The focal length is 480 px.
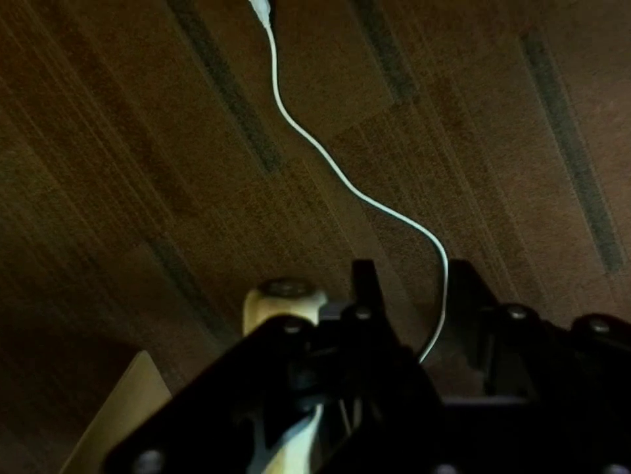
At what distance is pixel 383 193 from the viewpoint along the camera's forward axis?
1.096 m

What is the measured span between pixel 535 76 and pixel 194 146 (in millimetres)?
756

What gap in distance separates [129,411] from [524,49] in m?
1.123

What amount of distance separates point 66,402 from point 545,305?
1198 mm

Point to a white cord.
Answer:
(275, 69)

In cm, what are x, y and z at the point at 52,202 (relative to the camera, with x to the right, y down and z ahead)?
(-55.3, -7.3, 102.5)

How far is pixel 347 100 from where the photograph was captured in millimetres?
1030

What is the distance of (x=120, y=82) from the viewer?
977 millimetres

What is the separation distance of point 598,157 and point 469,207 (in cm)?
32.3

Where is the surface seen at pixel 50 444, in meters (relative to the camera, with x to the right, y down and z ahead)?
(-0.643, 0.505, 1.181)

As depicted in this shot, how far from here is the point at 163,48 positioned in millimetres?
967

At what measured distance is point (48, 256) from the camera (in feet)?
3.458

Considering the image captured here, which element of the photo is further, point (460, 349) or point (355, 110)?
point (460, 349)

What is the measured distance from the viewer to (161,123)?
1.006m

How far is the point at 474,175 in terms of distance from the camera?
3.623 feet

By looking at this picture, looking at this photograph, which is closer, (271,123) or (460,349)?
(271,123)

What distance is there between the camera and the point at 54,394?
1.144 meters

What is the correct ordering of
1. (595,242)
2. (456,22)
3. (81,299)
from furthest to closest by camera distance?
(595,242)
(81,299)
(456,22)
